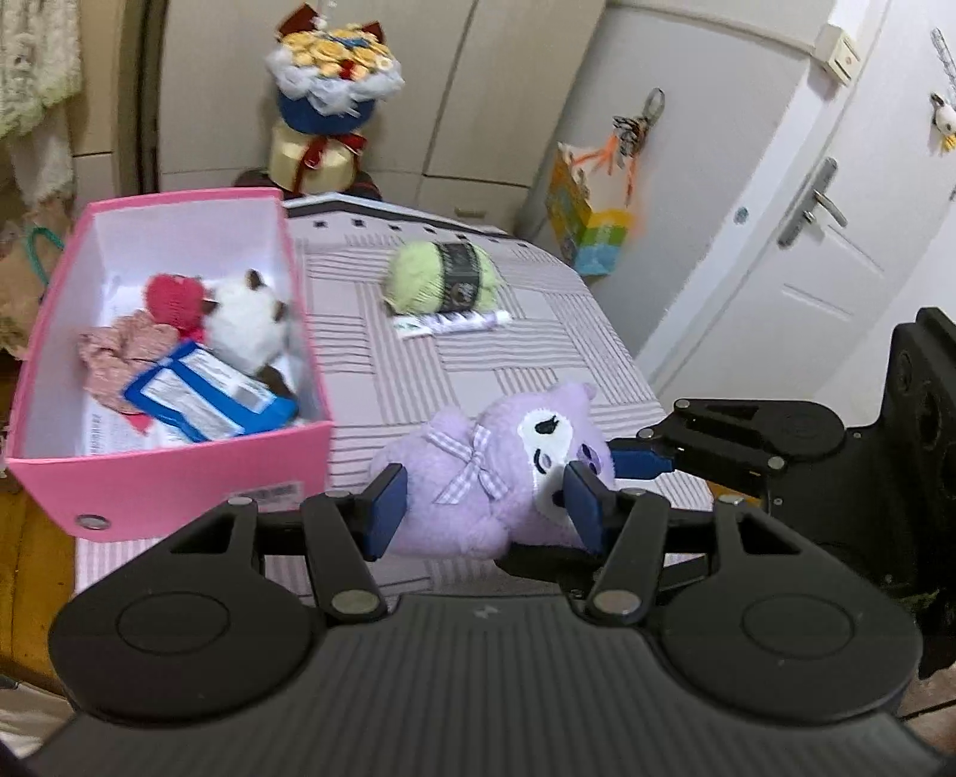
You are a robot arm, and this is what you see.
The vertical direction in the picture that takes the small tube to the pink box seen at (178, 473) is down.
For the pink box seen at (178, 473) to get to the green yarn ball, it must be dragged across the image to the right.
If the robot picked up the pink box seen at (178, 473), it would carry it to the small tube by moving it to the right in the frame.
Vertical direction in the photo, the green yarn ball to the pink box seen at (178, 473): down.
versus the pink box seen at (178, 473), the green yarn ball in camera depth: farther
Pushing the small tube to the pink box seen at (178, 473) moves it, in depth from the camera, closer
